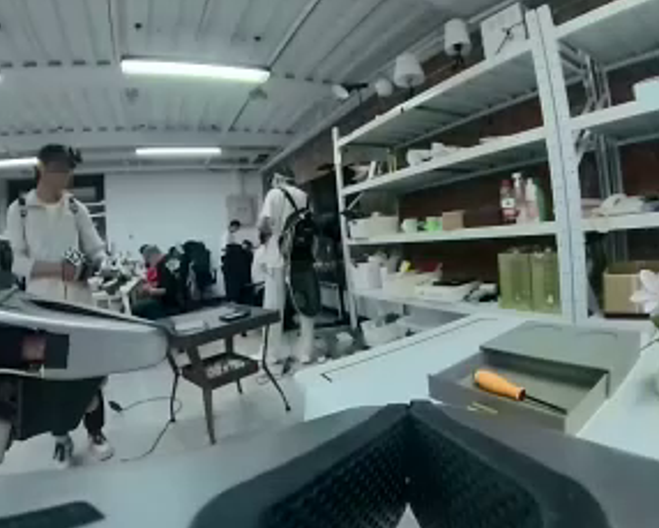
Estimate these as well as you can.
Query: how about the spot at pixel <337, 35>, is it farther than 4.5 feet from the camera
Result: Yes
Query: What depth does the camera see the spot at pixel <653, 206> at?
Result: It's roughly 3 feet from the lens.
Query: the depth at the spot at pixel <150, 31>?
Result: That's 8 feet.
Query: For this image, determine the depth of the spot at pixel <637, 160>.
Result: It's about 4 feet away.
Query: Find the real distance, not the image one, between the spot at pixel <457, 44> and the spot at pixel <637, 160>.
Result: 4 feet
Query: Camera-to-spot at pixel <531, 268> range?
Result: It's roughly 5 feet from the lens.
